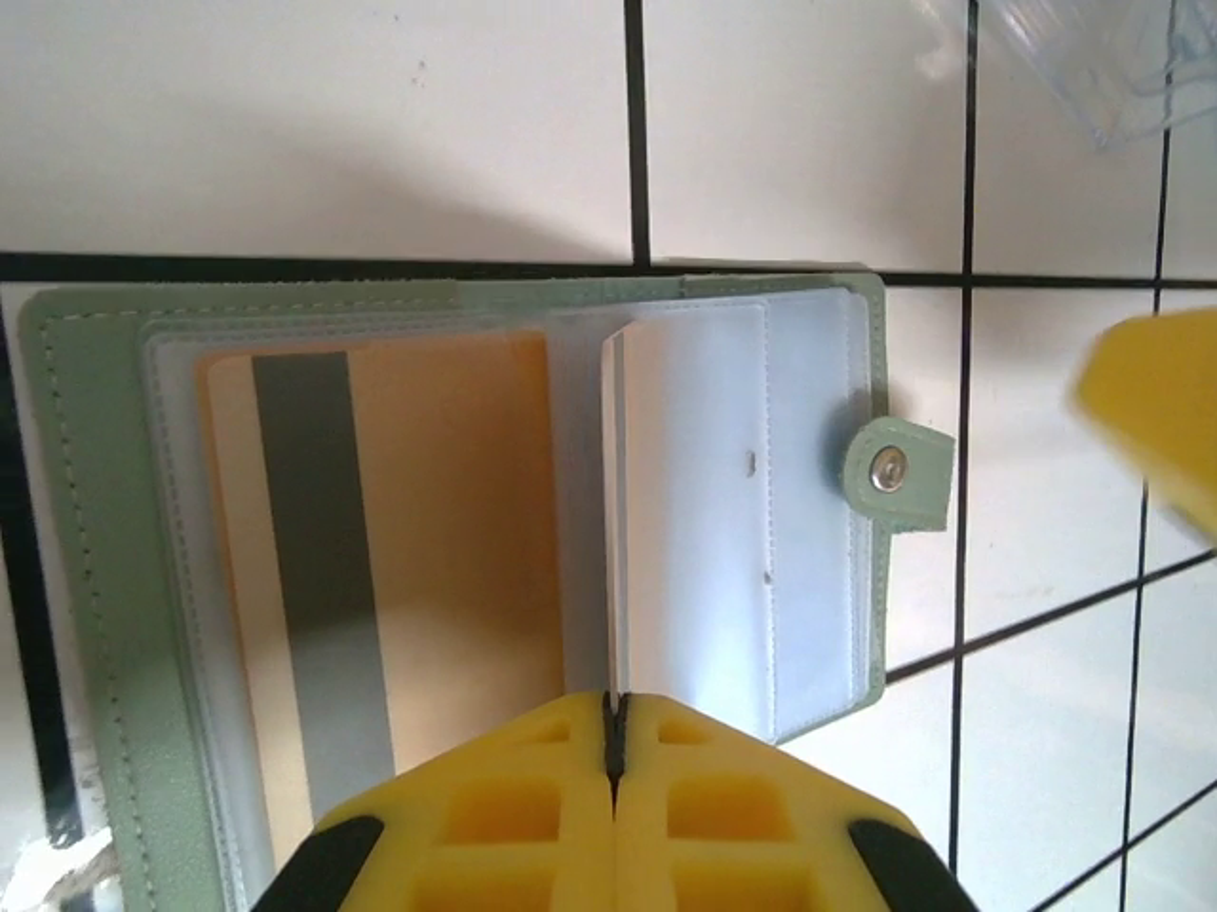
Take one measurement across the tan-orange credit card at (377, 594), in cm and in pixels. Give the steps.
Real size ≈ 5.1 cm
Edge pixels: (235, 610), (556, 574)
Size in the image = sqrt((556 - 235)^2 + (610 - 574)^2) = 323 px
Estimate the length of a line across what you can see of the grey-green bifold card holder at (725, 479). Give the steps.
Real size ≈ 15.8 cm
Edge pixels: (71, 600), (886, 583)
Size in the image = sqrt((886 - 71)^2 + (600 - 583)^2) = 815 px
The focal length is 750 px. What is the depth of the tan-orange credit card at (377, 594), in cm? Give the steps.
Distance = focal length * real size / size in the image = 750 * 5.1 / 323 = 11.8 cm
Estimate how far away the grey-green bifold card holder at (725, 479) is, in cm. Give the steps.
Distance = focal length * real size / size in the image = 750 * 15.8 / 815 = 14.5 cm
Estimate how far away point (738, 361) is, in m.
0.149
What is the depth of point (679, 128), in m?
0.143
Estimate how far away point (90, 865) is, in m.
0.106
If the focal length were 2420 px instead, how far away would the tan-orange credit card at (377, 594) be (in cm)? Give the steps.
Distance = focal length * real size / size in the image = 2420 * 5.1 / 323 = 38.2 cm
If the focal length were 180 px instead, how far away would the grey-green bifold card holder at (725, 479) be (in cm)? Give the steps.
Distance = focal length * real size / size in the image = 180 * 15.8 / 815 = 3.5 cm
